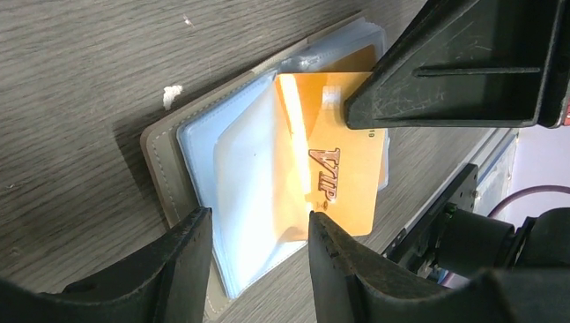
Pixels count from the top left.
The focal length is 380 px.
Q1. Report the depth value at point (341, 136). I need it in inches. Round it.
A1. 7

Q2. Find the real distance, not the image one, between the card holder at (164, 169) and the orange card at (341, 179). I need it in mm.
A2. 91

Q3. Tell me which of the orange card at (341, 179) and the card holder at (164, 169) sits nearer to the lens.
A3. card holder

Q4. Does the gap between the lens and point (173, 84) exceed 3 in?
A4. yes

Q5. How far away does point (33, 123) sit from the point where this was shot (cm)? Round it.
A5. 11

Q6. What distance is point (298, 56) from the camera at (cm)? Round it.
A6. 19

